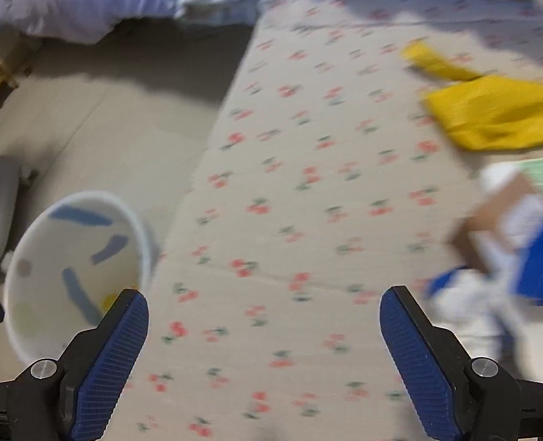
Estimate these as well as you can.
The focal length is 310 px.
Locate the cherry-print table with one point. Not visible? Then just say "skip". 289,203
